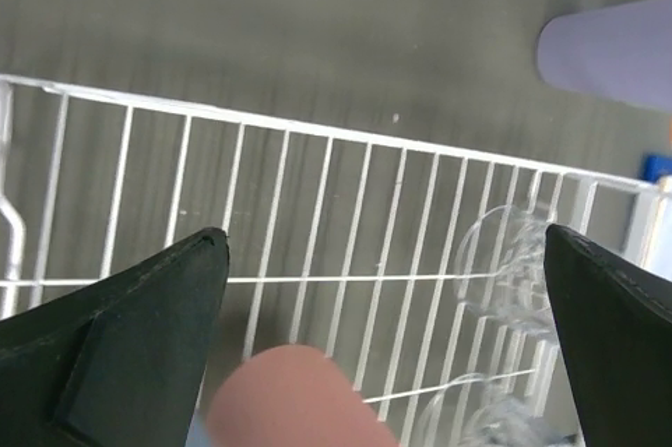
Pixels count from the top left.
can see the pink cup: Yes.
